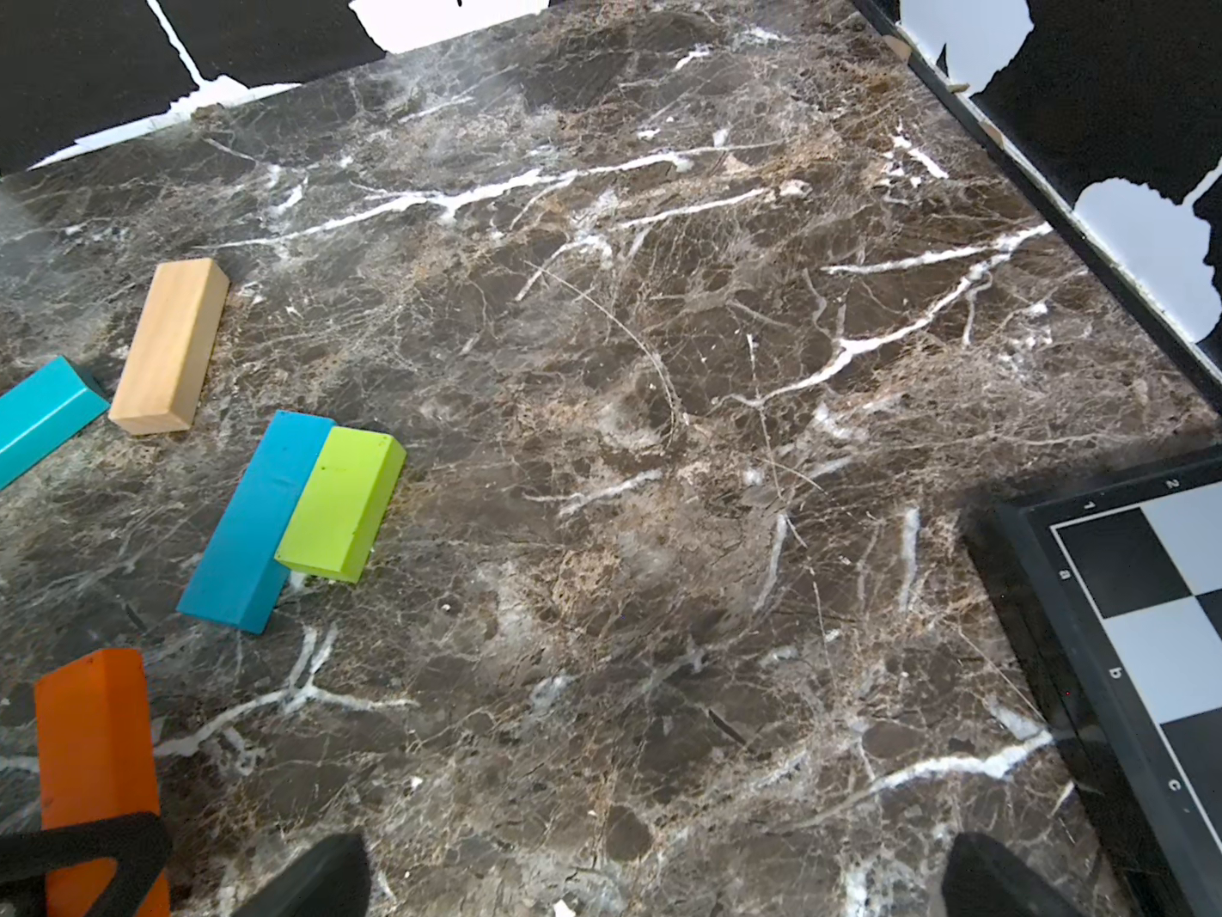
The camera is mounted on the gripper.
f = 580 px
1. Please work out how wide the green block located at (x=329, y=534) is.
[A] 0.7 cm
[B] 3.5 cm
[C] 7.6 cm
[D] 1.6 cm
[B]
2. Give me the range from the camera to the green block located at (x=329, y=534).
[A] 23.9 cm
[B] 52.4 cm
[A]
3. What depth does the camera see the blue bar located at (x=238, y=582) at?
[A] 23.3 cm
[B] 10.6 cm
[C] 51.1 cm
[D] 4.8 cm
[A]
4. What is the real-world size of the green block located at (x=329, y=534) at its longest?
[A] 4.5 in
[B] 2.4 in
[B]
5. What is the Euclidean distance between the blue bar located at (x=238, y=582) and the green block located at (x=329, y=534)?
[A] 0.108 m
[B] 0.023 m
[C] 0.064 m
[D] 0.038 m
[D]
